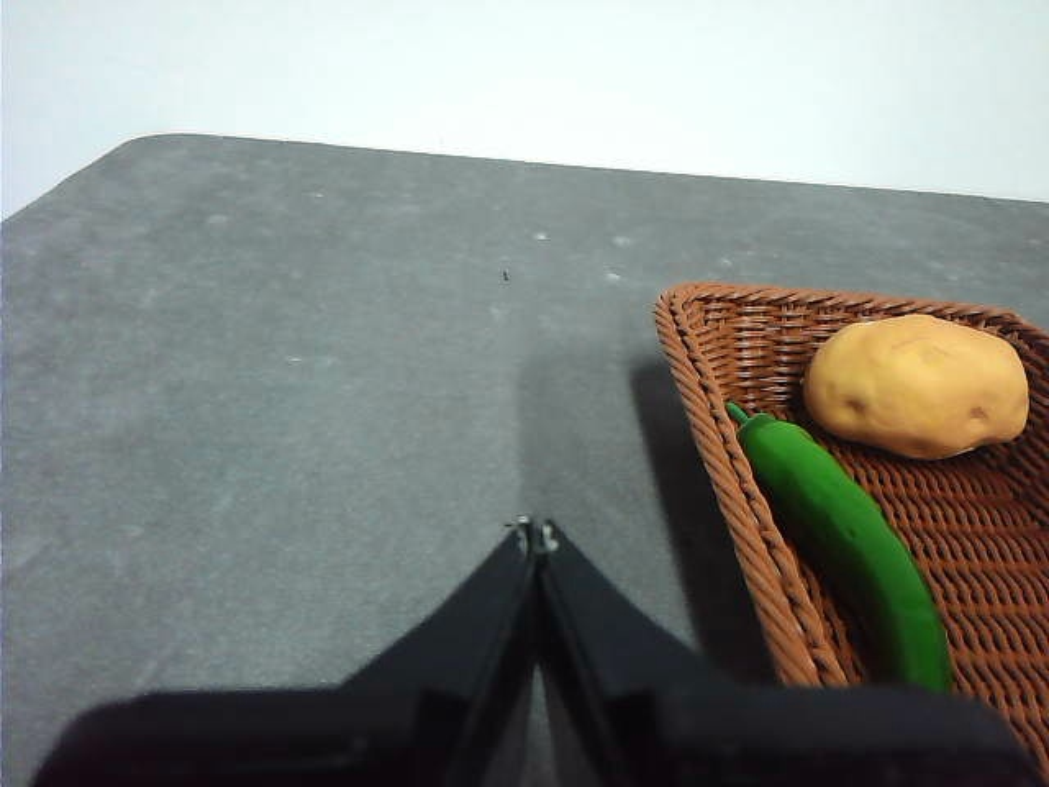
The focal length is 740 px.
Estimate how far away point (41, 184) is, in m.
0.72
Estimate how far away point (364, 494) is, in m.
0.31
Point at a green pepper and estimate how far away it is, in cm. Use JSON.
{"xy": [836, 523], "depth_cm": 26.6}
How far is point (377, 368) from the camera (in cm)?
38.9
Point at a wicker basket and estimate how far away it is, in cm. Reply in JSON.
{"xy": [971, 512], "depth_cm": 31.7}
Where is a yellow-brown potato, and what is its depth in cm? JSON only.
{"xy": [920, 386], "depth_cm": 31.2}
